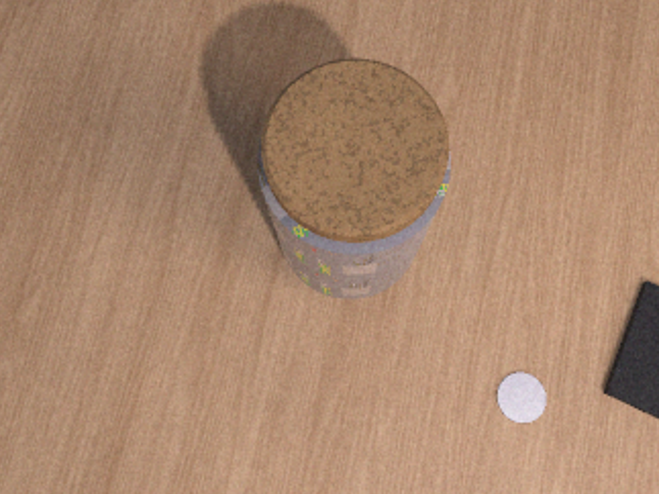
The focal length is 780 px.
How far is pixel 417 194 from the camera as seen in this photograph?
0.286 meters

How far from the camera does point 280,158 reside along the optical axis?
29.0cm

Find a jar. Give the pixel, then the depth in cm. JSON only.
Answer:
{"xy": [353, 174], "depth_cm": 28.8}

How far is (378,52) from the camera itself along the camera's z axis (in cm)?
45.8

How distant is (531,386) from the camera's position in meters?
0.416

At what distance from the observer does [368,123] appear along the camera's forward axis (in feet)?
0.959

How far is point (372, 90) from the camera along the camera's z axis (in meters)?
0.295

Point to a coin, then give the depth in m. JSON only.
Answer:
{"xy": [521, 397], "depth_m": 0.415}
